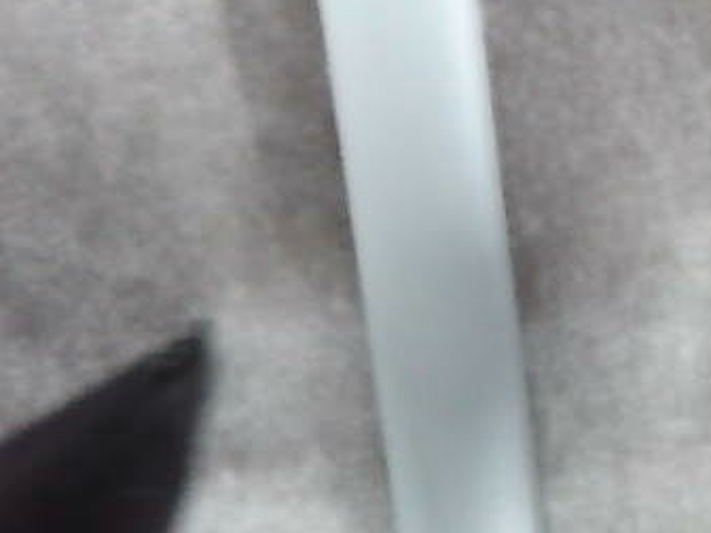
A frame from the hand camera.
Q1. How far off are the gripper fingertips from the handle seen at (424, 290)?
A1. 20 millimeters

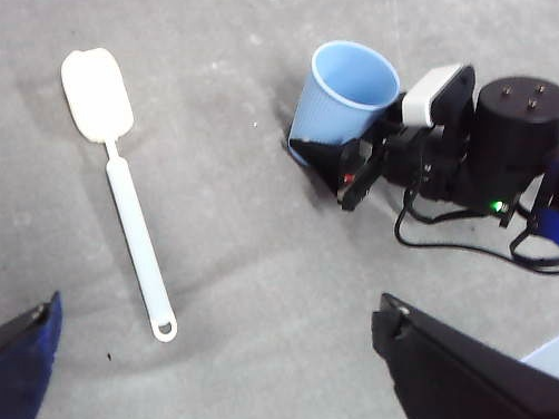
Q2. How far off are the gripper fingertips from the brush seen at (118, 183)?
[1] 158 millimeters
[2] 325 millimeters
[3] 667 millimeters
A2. [2] 325 millimeters

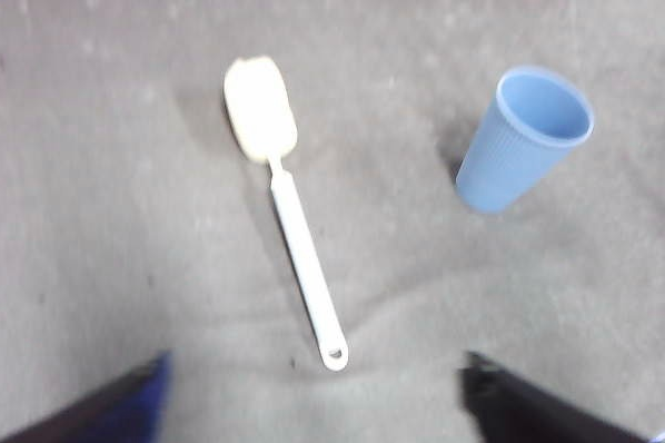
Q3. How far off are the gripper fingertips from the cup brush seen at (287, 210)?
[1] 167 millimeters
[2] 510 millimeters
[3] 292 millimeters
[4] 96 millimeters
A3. [3] 292 millimeters

